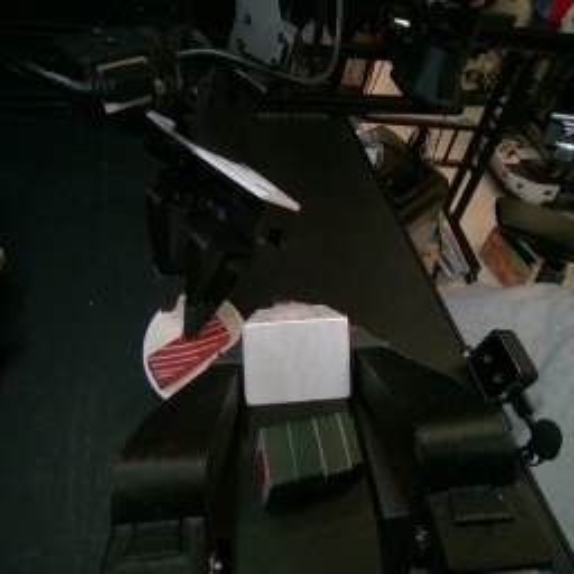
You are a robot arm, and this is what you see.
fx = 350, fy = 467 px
**6 inches: is the spot at x=133, y=501 farther than that from the camera? Write 1 for yes and 0 for no.**
0

**Between the spot at x=250, y=519 and the spot at x=115, y=368, what's the distance?**
6.3 inches.

**The spot at x=133, y=501 from the spot at x=93, y=498, distance?**
9.9 inches.

